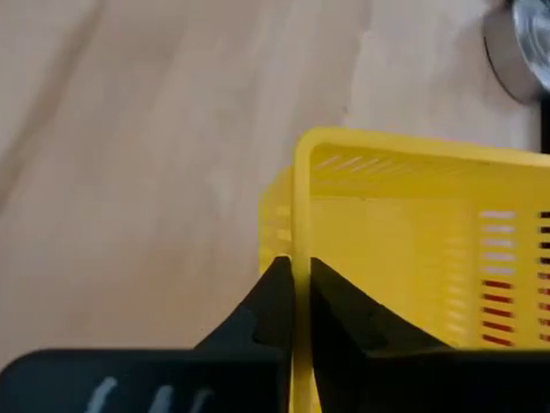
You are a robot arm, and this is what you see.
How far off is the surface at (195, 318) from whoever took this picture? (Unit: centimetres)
21.8
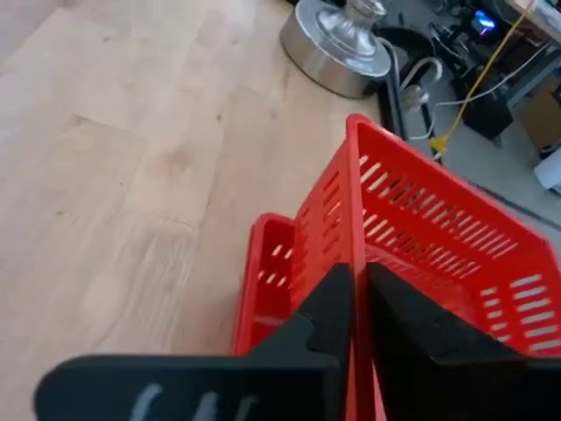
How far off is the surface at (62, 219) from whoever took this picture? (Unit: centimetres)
21.2
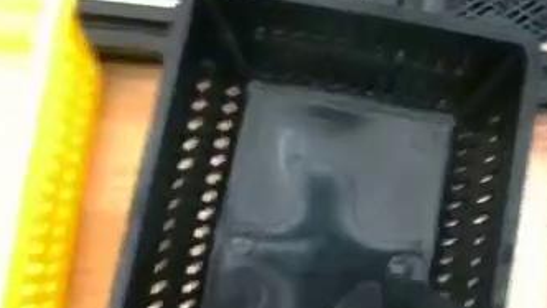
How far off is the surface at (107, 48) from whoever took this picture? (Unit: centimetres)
22.3
